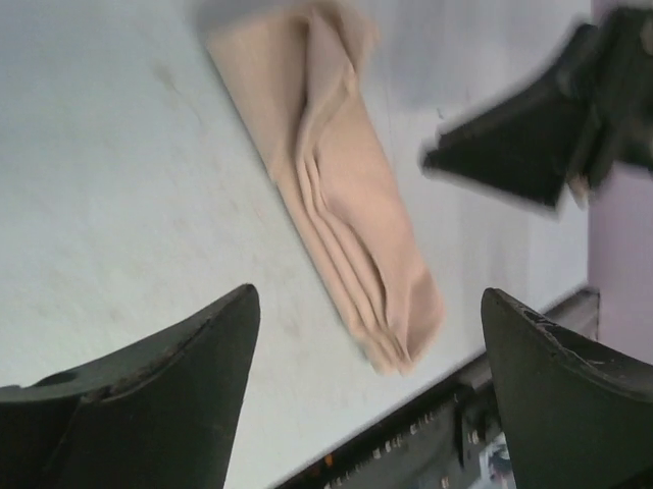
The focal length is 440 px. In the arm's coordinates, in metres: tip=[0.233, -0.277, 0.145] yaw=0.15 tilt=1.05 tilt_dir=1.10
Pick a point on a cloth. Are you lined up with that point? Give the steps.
Cloth: pixel (291, 55)
Spot straight below the gripper: (193, 261)
Offset right in the picture ≈ 0.050 m
Offset up in the picture ≈ 0.118 m
Picture right, in the arm's axes = (cos(yaw), sin(yaw)) = (cos(0.15), sin(0.15)) = (0.989, 0.149)
Picture up, in the arm's axes = (-sin(yaw), cos(yaw)) = (-0.149, 0.989)
Move = offset right * picture right + offset up * picture up = 0.050 * (0.989, 0.149) + 0.118 * (-0.149, 0.989) = (0.032, 0.124) m
New position = tip + move = (0.233, -0.277) + (0.032, 0.124) = (0.265, -0.153) m
Distance to move = sqrt(0.032^2 + 0.124^2) = 0.128 m
Lined up (within 0.02 m)? 0.128 >= 0.02, so no
